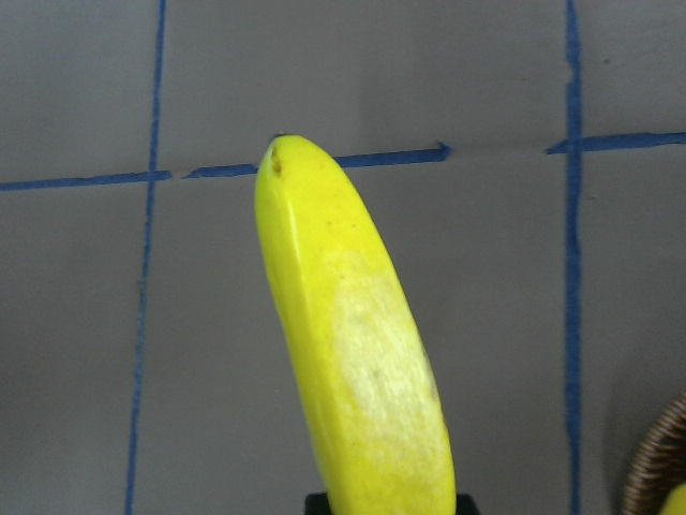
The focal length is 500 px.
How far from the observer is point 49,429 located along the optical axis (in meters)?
0.55

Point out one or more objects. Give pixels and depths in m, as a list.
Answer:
- tape lines (375, 159): 0.411 m

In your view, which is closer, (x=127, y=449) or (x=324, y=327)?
(x=324, y=327)

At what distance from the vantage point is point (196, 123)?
0.49m

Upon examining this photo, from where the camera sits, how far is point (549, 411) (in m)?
0.34

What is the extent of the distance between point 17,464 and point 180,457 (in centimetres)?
24.6

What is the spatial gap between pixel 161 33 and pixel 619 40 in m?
0.44

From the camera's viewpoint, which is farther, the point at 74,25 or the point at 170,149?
the point at 74,25

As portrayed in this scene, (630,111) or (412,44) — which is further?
(412,44)

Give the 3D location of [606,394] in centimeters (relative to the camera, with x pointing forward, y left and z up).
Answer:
(32.8, -17.4, -9.2)

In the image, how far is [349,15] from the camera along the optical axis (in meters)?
0.43

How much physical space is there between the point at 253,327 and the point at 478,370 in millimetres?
200

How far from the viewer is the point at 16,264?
1.954 ft

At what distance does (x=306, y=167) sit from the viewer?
152mm

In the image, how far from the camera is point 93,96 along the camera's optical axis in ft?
1.84

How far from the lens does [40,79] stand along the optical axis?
607 millimetres

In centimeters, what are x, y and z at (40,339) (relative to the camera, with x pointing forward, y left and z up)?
(56.7, 34.9, -9.6)

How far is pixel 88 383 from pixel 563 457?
46.3 centimetres
